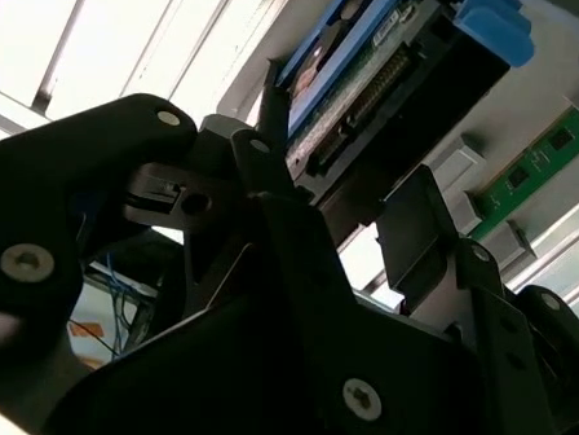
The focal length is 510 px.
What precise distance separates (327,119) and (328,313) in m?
0.072

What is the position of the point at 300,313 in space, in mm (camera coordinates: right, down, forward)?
(2, 13, 72)

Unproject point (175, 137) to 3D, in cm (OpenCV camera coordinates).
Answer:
(-2.3, -1.6, 10.3)

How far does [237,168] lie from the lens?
0.106 metres

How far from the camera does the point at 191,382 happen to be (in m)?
0.065

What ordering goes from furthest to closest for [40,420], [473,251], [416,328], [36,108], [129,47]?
[36,108]
[129,47]
[473,251]
[416,328]
[40,420]

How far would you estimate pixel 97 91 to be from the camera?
284 millimetres

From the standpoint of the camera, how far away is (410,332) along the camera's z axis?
0.087m

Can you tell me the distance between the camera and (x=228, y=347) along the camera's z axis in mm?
71

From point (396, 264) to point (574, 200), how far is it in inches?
8.38

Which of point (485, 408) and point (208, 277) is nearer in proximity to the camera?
point (485, 408)

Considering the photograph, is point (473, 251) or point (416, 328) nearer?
point (416, 328)

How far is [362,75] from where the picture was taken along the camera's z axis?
0.427 ft

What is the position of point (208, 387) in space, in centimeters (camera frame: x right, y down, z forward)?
(-1.0, 2.1, 6.5)

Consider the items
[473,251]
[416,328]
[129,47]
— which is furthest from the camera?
[129,47]

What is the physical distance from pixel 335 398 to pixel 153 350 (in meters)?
0.024

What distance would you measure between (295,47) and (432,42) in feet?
0.514

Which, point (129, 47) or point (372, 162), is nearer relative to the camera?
point (372, 162)

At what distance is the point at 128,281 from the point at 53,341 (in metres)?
1.136

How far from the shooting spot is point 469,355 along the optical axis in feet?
0.286

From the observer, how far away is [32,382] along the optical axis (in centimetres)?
6.5

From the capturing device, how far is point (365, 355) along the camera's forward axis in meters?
0.071

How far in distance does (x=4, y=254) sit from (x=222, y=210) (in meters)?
0.048
